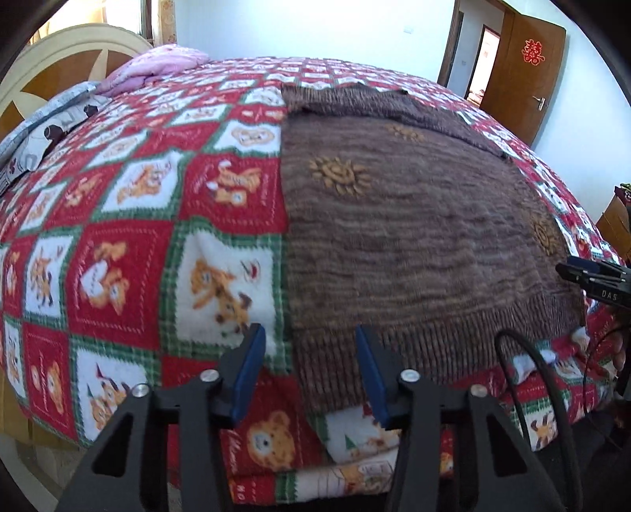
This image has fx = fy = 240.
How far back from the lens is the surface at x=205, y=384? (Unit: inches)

approximately 3 inches

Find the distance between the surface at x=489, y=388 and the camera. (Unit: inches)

approximately 5 inches

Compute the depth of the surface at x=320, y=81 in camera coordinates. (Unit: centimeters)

approximately 49 centimeters

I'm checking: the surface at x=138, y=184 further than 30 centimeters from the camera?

no

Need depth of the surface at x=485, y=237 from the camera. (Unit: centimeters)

approximately 18 centimeters

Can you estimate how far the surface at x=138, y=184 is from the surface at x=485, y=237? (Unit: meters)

approximately 0.32 meters

